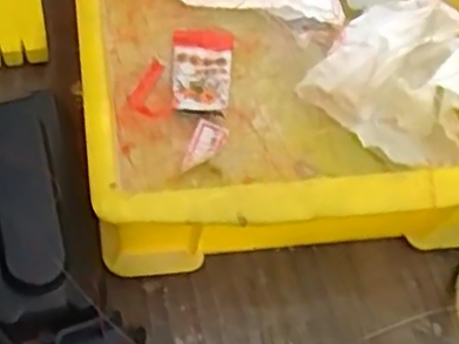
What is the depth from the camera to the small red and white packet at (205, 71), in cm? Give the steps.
Edges: (202, 29), (202, 114)
True span parallel to the image plane ≈ 4.1 cm
Span in the image = 114 − 29 = 85 px
Focal length ≈ 760 px
Distance = focal length × true span / span in the image = 760 × 4.1 / 85 = 36.7 cm
